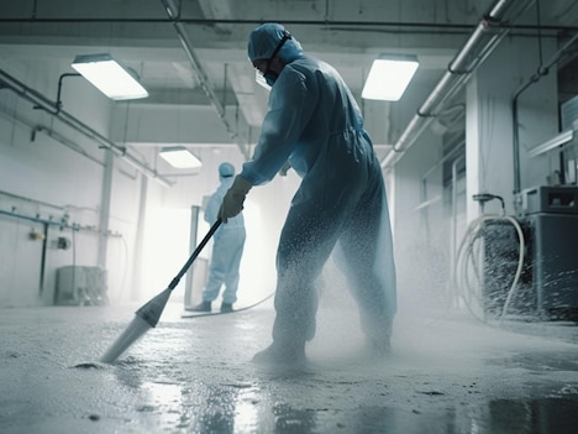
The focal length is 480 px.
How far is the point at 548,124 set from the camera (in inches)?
173

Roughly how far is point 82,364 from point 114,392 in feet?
1.29

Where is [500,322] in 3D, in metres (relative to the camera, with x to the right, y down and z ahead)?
(1.35, 0.67, 3.03)

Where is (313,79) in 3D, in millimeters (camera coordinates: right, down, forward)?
(78, -438, 1535)

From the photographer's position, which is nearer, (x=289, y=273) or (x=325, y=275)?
(x=289, y=273)

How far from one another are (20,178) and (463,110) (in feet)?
16.5

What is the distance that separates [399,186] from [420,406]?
6816 millimetres

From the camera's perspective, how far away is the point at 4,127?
5.01 meters

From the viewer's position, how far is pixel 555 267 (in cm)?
315

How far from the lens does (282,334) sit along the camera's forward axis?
1455mm

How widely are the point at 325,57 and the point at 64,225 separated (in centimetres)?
388

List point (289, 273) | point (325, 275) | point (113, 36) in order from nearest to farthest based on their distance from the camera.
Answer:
point (289, 273) → point (325, 275) → point (113, 36)

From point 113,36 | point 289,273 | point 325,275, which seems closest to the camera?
point 289,273

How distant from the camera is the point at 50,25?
193 inches

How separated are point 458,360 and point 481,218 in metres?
2.09

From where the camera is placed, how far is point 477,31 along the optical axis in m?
3.35

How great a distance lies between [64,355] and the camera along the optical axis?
1529mm

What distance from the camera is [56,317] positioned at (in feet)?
12.2

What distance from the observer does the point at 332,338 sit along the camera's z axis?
2.10m

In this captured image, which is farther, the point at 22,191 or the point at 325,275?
the point at 22,191

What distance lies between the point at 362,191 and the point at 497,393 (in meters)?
0.76

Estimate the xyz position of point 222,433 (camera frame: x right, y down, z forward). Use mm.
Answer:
(-99, 324, 725)
